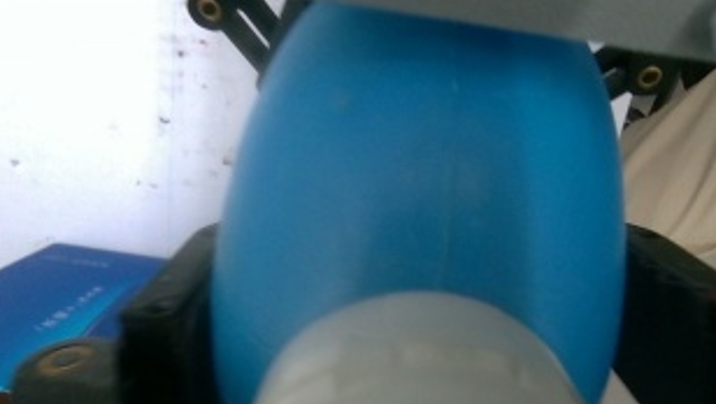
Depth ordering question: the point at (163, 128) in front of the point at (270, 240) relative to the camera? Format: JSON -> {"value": false}
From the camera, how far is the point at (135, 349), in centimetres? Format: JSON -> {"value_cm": 7.1}
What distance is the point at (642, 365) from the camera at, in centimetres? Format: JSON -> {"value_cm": 8.3}
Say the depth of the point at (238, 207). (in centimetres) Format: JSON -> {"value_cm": 7.4}
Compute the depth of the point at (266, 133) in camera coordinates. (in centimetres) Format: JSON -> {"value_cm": 7.2}
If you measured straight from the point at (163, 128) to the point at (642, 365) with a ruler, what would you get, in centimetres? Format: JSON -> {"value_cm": 33.5}
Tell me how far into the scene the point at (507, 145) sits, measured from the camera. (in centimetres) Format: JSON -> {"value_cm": 6.3}
